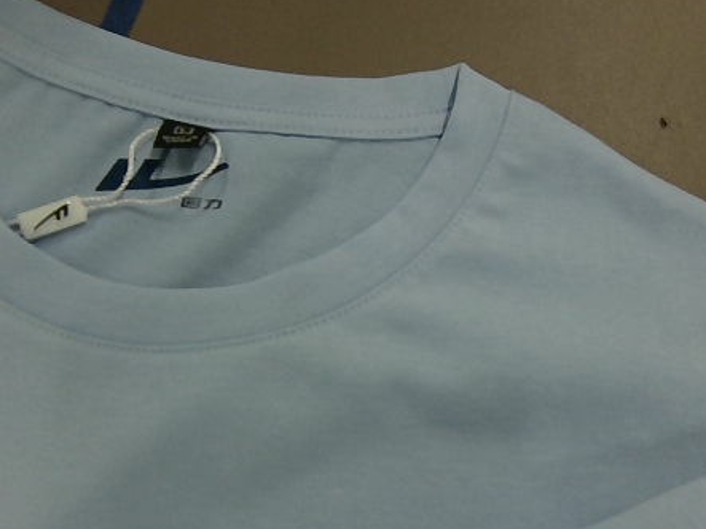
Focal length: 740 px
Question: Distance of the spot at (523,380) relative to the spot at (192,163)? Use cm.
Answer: 12.1

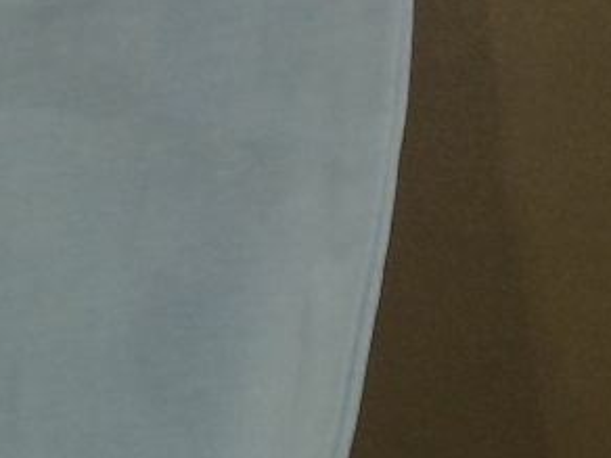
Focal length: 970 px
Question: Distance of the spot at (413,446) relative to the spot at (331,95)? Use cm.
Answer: 6.9

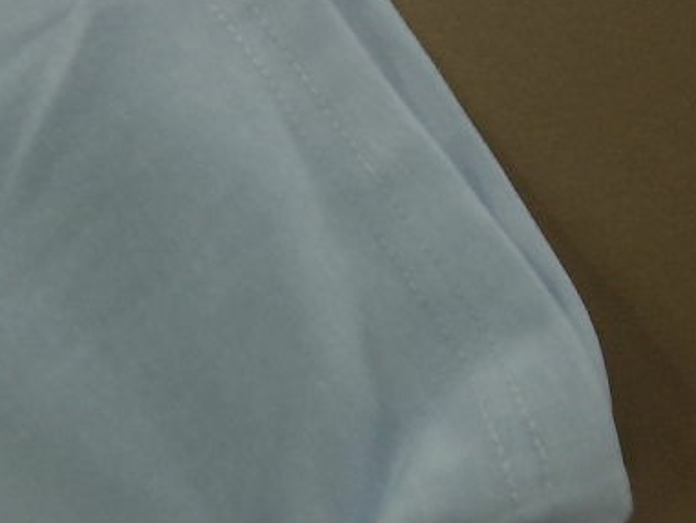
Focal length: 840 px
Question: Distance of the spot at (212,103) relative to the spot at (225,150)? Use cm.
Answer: 1.0

